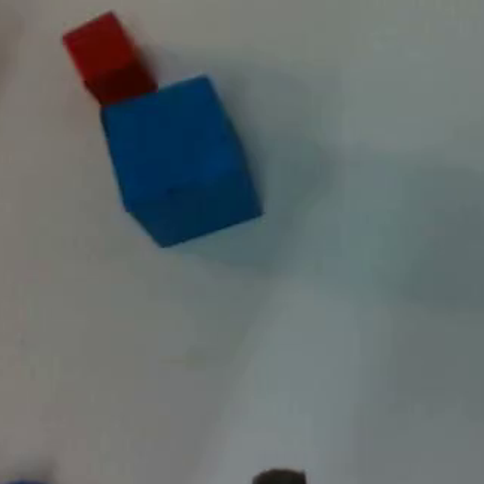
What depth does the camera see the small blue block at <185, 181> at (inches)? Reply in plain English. The distance between the lens and the small blue block at <185, 181> is 14.2 inches.
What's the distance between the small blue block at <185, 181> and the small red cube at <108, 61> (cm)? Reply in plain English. The distance of the small blue block at <185, 181> from the small red cube at <108, 61> is about 8.8 centimetres.
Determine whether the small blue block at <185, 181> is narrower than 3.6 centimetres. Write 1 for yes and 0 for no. 0
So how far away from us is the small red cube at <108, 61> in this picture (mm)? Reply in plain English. From where the picture was taken, the small red cube at <108, 61> is about 409 millimetres away.
